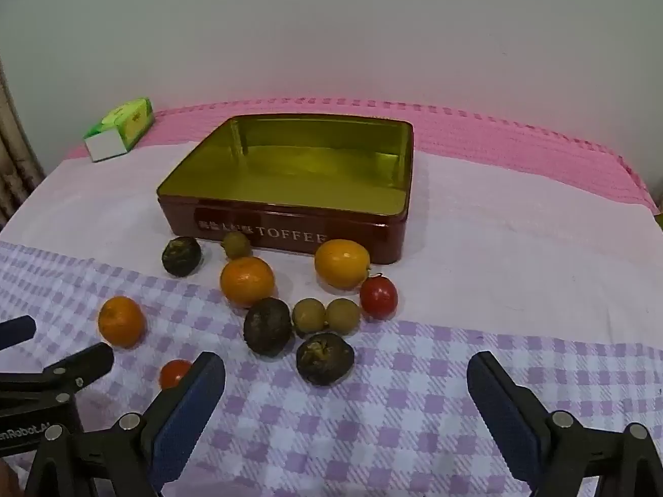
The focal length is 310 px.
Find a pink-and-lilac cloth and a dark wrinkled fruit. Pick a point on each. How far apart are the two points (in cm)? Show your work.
Pink-and-lilac cloth: at (538, 258), depth ≈ 25.6 cm
Dark wrinkled fruit: at (324, 358), depth ≈ 18.4 cm
Offset in the image plane ≈ 20.6 cm
Depth offset = 25.6 − 18.4 = 7.2 cm
Total distance = √(offset in the image plane² + depth offset²) = √(20.6² + 7.2²) = 21.8 cm
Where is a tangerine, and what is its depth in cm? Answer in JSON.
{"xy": [246, 280], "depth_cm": 20.9}
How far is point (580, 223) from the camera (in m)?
0.288
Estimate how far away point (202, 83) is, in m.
0.492
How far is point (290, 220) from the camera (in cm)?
23.8
